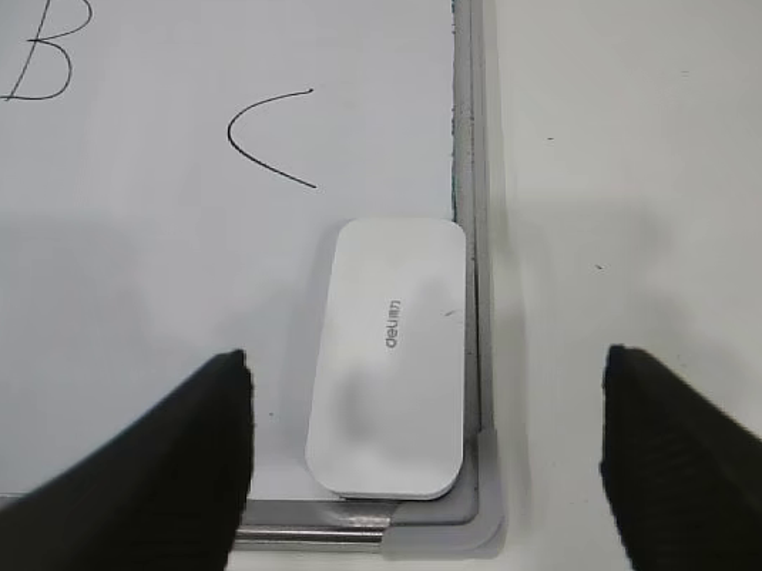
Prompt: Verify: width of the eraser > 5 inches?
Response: Nope.

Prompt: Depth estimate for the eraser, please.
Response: 11.5 inches.

